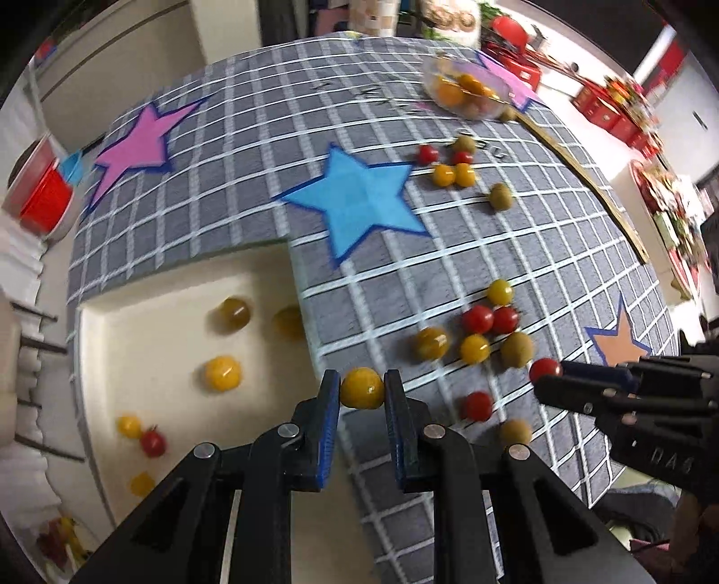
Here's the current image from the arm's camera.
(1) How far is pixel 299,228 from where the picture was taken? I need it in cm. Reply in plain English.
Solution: In this image, the depth of pixel 299,228 is roughly 21.2 centimeters.
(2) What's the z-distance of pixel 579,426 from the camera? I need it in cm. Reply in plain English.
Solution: The range from the camera to pixel 579,426 is 18.2 centimeters.
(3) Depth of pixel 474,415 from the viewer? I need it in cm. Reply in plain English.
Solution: Pixel 474,415 sits 17.0 centimeters from the camera.
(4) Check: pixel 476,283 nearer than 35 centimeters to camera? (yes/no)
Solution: Yes.
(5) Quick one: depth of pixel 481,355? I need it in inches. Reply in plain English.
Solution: Pixel 481,355 is at a depth of 7.1 inches.
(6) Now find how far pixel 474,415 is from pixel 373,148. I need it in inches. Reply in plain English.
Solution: The direct distance between pixel 373,148 and pixel 474,415 works out to 9.9 inches.
